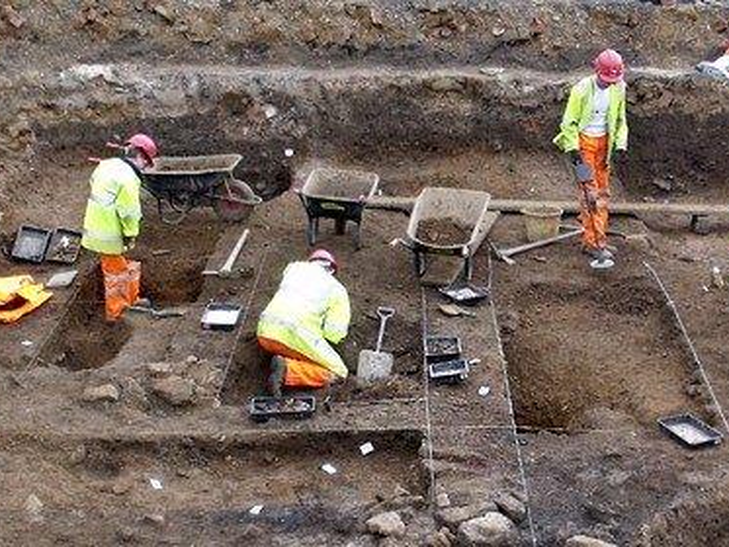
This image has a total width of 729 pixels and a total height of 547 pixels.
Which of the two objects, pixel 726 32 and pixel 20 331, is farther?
pixel 726 32

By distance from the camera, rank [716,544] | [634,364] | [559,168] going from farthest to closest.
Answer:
[559,168] > [634,364] > [716,544]

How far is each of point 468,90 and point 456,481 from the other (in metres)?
6.91

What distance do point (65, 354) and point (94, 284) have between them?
3.58 ft

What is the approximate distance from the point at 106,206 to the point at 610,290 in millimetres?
4682

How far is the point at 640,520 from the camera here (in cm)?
703

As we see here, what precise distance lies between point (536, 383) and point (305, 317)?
2041 mm

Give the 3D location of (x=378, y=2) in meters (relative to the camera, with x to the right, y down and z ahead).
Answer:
(0.18, -3.44, 13.92)

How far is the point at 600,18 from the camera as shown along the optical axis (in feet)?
45.7

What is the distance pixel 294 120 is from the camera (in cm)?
1304

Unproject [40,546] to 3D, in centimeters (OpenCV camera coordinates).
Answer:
(-199, 168, 687)

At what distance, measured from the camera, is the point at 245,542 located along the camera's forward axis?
695 cm

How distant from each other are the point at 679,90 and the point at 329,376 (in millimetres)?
6743

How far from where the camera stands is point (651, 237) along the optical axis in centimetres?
1145

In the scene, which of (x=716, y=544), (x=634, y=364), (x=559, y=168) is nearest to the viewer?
(x=716, y=544)

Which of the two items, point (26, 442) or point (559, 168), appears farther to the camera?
point (559, 168)

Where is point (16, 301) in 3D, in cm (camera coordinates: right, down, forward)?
(-309, 25, 995)

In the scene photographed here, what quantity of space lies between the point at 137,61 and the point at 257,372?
5879 mm

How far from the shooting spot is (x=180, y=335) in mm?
9312

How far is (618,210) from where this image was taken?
1157 cm

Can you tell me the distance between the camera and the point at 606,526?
6958 mm

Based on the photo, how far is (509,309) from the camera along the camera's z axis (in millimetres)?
9970

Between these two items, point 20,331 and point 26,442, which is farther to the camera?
point 20,331
